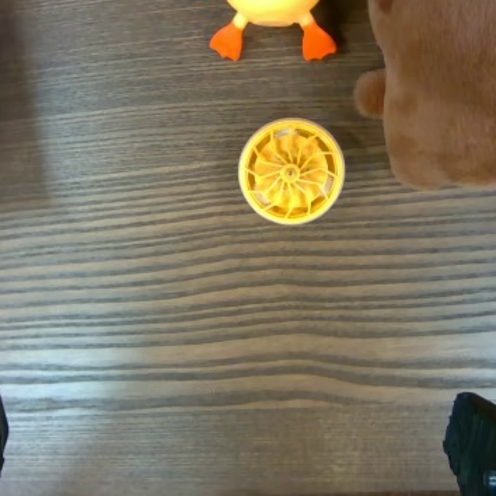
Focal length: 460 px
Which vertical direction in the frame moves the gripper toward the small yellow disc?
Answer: up
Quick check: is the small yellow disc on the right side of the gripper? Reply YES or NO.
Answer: YES.
